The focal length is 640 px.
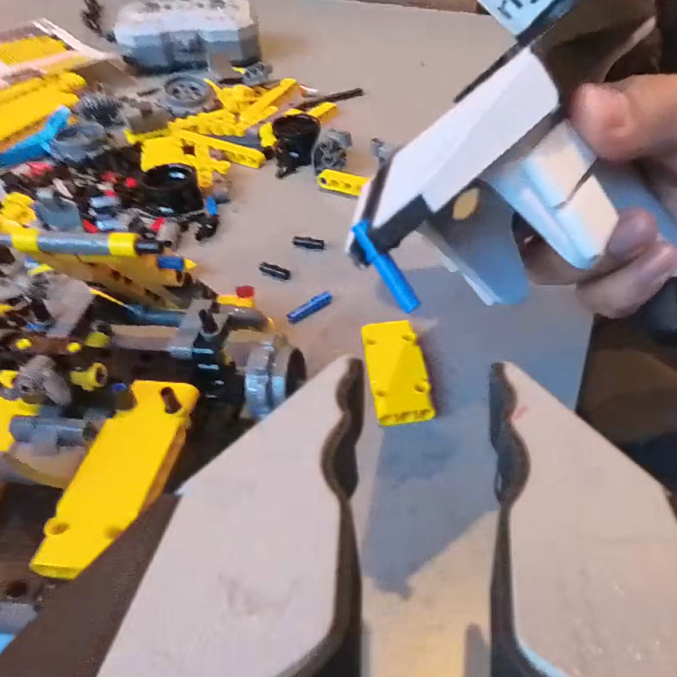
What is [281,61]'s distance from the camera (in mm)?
568

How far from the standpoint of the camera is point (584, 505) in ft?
0.28

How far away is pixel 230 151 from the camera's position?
1.431 feet

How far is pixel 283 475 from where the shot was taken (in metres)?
0.10

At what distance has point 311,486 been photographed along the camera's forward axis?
9.5cm

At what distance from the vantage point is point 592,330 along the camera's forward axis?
295 millimetres

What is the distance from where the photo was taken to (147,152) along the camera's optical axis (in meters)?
0.44

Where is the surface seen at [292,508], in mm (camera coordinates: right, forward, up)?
(-6, 91, -25)

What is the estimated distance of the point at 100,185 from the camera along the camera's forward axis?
16.56 inches

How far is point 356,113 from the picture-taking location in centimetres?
48.5

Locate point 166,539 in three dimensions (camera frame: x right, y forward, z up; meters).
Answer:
(-0.023, 0.087, -0.028)
